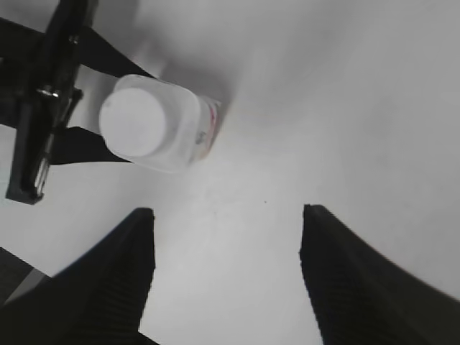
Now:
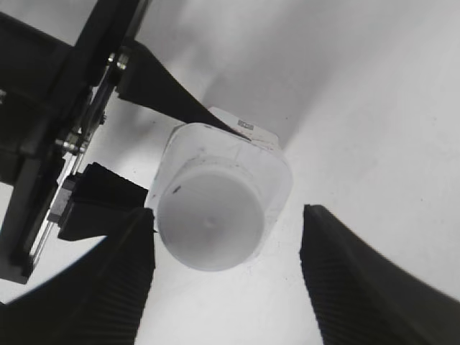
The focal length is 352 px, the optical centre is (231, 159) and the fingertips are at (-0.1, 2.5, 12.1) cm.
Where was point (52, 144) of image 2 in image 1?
[36, 92]
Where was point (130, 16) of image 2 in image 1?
[83, 12]
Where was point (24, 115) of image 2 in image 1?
[16, 71]
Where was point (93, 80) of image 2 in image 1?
[61, 56]
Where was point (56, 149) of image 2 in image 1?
[41, 99]
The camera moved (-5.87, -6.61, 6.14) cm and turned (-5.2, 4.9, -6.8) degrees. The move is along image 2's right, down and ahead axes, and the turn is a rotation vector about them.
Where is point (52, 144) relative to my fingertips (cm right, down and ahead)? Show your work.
In image 1: (36, 92)
Lens distortion: small
Without the rotation = (36, 92) rotated by (5.2, -4.9, 6.8) degrees = (1, 27)
Parallax in y = 27 − 144 = -117 px
Pixels from centre = 27 − 159 = -132 px
Depth = (focal length × move down − pixels from centre × move ahead) / parallax = (352 × (-6.61) − (-132) × 6.14) / (-117) = (-2326.72 − (-810.48)) / (-117) = -1516.24 / (-117) = 13.0 cm
Right of the camera = (x − centre x) × depth / focal length = (52 − 231) × 13.0 / 352 = -6.6 cm
Down from the camera = (y − centre y) × depth / focal length = (144 − 159) × 13.0 / 352 = -0.6 cm
Offset = (right, down, depth) − fingertips = (-6.6, -0.6, 13.0) − (-0.1, 2.5, 12.1) = (-6.5, -3.1, 0.9) cm
Would closing now pinch that exact spot? no
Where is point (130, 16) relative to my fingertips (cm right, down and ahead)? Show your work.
In image 1: (83, 12)
Lens distortion: small
Without the rotation = (83, 12) rotated by (5.2, -4.9, 6.8) degrees = (61, -54)
Parallax in y = -54 − 16 = -70 px
Pixels from centre = -54 − 159 = -213 px
Depth = (focal length × move down − pixels from centre × move ahead) / parallax = (352 × (-6.61) − (-213) × 6.14) / (-70) = (-2326.72 − (-1307.82)) / (-70) = -1018.9 / (-70) = 14.6 cm
Right of the camera = (x − centre x) × depth / focal length = (130 − 231) × 14.6 / 352 = -4.2 cm
Down from the camera = (y − centre y) × depth / focal length = (16 − 159) × 14.6 / 352 = -5.9 cm
Offset = (right, down, depth) − fingertips = (-4.2, -5.9, 14.6) − (-0.1, 2.5, 12.1) = (-4.1, -8.4, 2.5) cm
Would closing now pinch that exact spot? no
